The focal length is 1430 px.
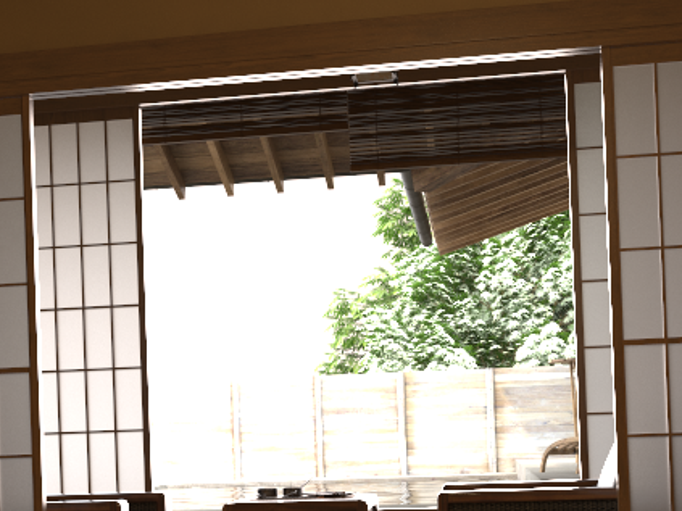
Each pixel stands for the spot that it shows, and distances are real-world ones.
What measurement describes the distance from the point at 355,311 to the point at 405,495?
39.5 feet

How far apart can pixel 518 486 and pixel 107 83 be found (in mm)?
2249

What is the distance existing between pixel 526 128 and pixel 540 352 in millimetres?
10065

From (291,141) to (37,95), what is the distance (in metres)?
3.07

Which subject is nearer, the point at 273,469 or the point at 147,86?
the point at 147,86

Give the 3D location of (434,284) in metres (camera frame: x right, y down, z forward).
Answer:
(1.10, 0.36, 17.18)

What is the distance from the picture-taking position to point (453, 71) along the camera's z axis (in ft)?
21.2

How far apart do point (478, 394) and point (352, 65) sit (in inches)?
309

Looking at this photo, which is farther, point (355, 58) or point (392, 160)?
point (392, 160)

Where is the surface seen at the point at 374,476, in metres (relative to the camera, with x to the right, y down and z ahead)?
(0.30, 1.89, 12.21)

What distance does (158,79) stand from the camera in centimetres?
485

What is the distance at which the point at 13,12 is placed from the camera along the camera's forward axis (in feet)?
16.2

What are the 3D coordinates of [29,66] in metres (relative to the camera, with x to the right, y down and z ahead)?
(-1.06, -0.64, 4.89)

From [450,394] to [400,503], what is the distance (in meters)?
4.51

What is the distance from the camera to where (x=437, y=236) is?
10656 millimetres

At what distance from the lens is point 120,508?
505 cm

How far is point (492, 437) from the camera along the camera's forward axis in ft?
40.2

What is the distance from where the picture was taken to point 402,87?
656cm

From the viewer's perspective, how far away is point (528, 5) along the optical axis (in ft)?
15.6

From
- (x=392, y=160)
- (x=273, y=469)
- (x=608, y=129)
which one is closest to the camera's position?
(x=608, y=129)

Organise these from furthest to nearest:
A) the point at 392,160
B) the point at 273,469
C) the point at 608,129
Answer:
the point at 273,469, the point at 392,160, the point at 608,129

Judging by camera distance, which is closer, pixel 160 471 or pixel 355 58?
pixel 355 58

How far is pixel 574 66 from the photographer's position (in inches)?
253
